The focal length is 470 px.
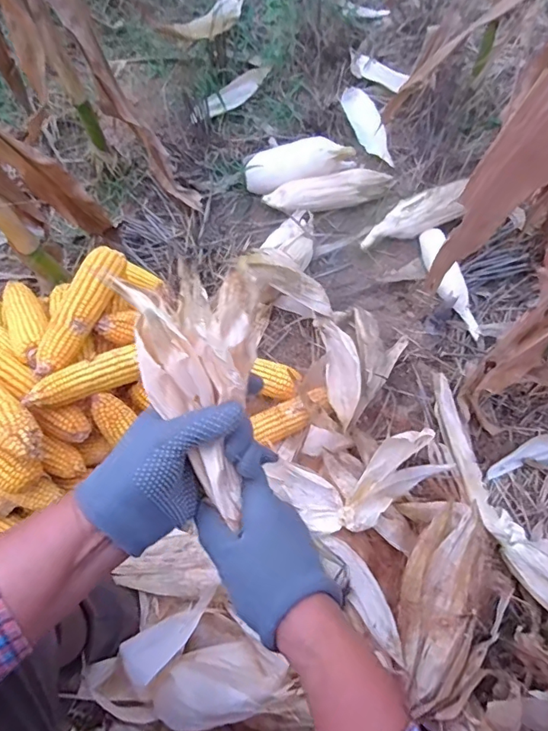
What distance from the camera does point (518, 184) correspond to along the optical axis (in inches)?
16.44

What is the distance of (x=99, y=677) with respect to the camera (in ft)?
1.833

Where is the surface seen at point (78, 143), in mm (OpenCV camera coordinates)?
(-450, -510, 1091)

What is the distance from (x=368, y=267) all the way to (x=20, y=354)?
2.109ft

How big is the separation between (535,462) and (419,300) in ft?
1.149

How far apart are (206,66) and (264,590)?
114.2cm

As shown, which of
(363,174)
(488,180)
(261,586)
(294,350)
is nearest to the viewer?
(261,586)

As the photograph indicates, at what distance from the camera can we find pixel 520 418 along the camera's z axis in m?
0.834

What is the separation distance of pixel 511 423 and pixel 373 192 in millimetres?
534

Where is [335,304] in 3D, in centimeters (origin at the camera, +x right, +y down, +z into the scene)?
(12.0, -11.9, 92.1)

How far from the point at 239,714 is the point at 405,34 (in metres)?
1.404

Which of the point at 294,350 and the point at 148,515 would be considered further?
the point at 294,350

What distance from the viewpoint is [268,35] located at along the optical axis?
120.9 cm

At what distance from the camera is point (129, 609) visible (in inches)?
25.14

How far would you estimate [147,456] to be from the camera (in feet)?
0.986

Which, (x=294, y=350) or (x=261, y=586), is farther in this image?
(x=294, y=350)

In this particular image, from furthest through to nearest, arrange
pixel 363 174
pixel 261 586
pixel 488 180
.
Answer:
pixel 363 174, pixel 488 180, pixel 261 586

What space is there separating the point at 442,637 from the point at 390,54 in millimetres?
1243

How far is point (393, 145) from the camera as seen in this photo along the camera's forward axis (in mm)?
1054

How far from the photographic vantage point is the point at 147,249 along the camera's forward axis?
0.924 metres

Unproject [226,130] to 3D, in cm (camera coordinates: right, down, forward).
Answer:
(-11.0, -54.5, 109.9)

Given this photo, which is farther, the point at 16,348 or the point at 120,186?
the point at 120,186

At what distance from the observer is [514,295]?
2.961ft
